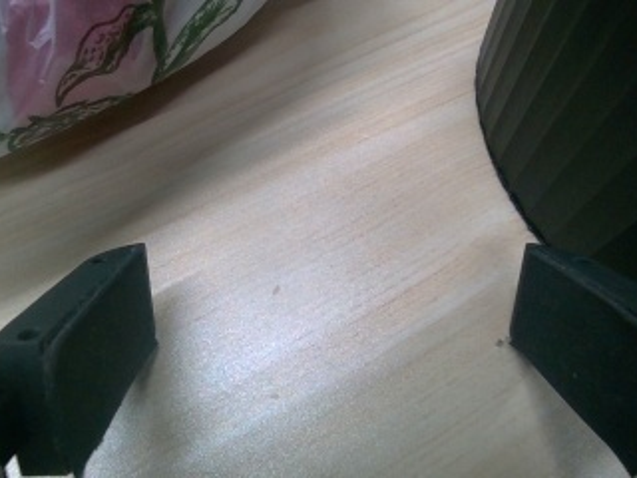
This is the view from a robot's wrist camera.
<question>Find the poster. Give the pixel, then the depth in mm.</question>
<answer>I can't find the poster in this picture.</answer>
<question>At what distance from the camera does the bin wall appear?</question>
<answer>about 86 mm</answer>
